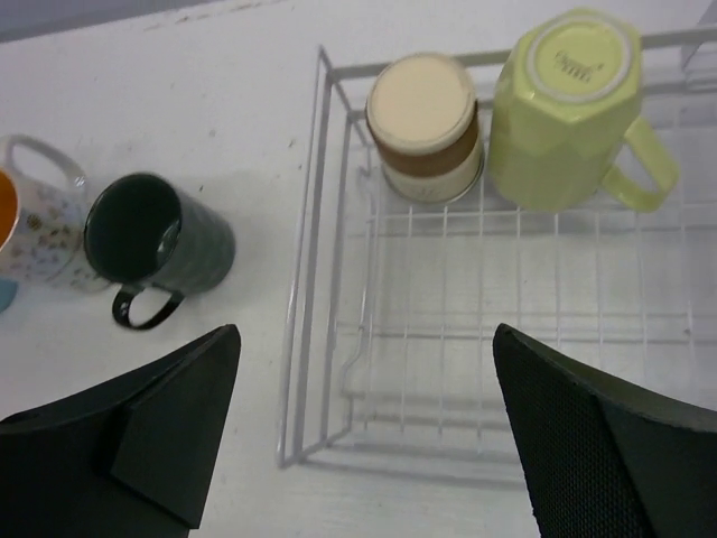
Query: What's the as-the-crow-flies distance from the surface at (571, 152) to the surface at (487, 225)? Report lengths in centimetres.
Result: roughly 13.5 centimetres
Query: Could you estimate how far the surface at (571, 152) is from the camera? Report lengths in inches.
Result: roughly 9.1 inches
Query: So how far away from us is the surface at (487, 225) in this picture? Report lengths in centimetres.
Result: roughly 36.4 centimetres
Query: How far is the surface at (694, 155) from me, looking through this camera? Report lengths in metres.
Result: roughly 0.338 metres
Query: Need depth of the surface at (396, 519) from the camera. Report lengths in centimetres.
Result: roughly 33.7 centimetres
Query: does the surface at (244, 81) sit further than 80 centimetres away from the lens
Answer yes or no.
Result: no
